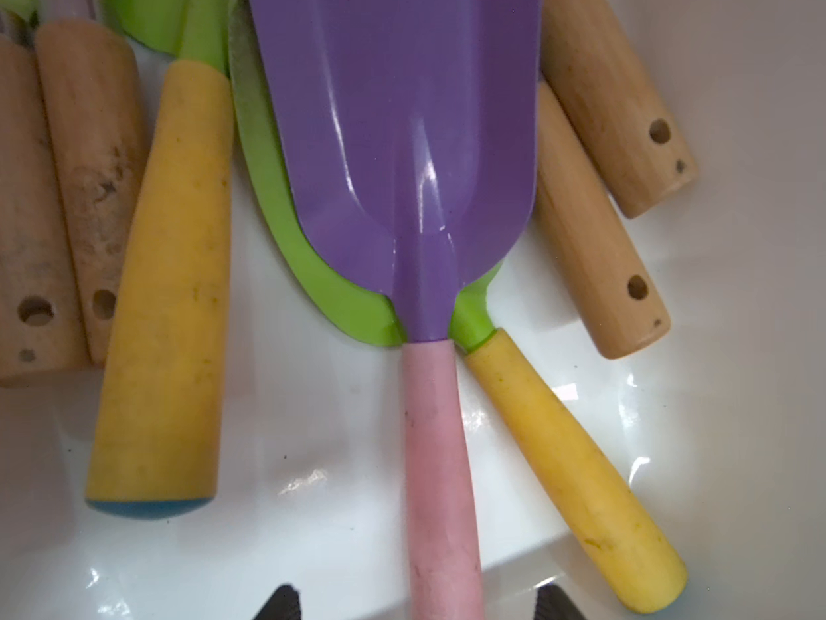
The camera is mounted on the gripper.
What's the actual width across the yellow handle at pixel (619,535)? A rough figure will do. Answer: 2 centimetres
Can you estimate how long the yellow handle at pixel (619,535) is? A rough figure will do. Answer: 10 centimetres
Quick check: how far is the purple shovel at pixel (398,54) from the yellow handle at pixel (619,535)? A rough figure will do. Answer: 14 centimetres
